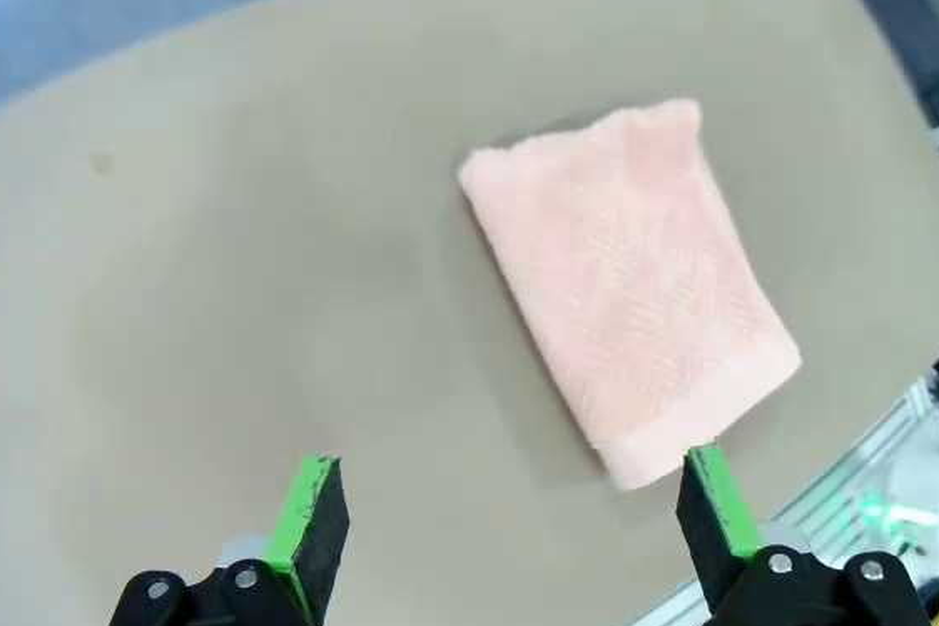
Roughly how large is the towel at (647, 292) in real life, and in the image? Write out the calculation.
Real size ≈ 24.8 cm
Endpoints: (573, 133), (714, 437)
Size in the image = sqrt((714 - 573)^2 + (437 - 133)^2) = 335 px
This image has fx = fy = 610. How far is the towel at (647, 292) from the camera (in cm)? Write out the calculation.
Depth = focal length * real size / size in the image = 610 * 24.8 / 335 = 45.2 cm
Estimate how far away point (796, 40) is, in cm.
63.4
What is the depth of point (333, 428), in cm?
40.2
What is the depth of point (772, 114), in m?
0.59
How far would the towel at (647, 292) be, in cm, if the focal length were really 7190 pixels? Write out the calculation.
Depth = focal length * real size / size in the image = 7190 * 24.8 / 335 = 532.3 cm
